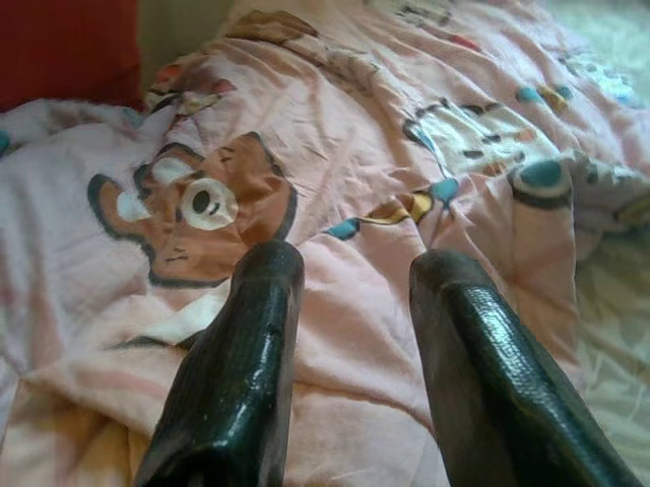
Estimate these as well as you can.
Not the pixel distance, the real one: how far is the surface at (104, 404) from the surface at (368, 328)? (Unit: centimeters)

Around 14.3 cm

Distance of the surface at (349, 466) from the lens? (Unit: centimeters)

Around 17.8 cm

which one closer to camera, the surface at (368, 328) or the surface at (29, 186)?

The surface at (368, 328)

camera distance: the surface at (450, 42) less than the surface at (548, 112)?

No

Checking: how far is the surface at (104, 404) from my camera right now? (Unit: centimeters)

Around 19.8 cm

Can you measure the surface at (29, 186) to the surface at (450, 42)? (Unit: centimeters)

Around 69.4 cm

